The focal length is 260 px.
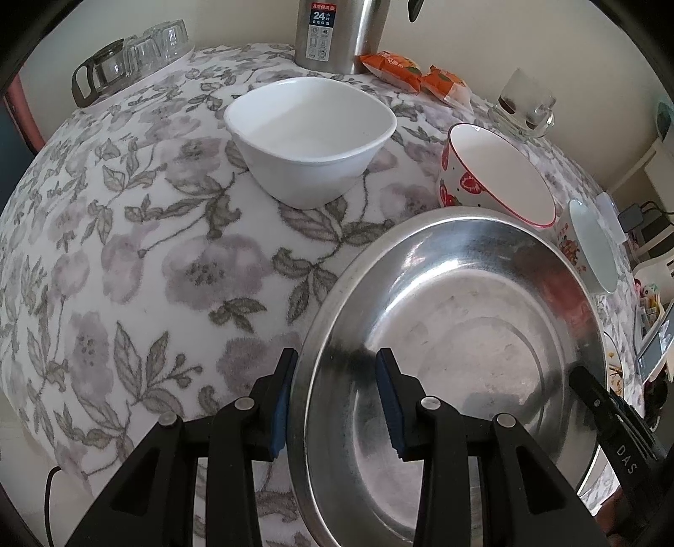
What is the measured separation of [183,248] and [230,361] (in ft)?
0.292

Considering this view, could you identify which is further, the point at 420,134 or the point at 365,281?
the point at 420,134

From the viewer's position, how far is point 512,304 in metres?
0.150

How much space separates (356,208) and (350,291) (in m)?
0.106

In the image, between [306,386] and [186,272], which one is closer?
[306,386]

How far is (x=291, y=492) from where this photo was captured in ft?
0.395

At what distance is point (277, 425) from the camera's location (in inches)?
2.86

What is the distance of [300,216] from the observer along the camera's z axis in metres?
0.184

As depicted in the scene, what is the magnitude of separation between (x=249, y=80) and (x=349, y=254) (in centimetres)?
29.9

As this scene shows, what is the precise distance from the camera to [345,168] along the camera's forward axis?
145 mm

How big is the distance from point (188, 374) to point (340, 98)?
0.233 metres

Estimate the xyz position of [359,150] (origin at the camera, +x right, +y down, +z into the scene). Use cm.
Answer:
(1.4, -8.0, 13.2)

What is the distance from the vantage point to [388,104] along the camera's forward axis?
244mm

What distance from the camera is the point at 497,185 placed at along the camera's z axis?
211 mm

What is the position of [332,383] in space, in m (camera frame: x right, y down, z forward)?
(-0.001, 0.043, 0.114)

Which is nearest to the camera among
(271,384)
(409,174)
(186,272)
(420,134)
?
(271,384)

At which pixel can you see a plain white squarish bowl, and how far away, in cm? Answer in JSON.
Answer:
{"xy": [311, 139], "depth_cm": 21.3}

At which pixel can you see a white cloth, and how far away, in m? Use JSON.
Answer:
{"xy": [177, 253], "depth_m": 0.161}

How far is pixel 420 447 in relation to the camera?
0.062 m
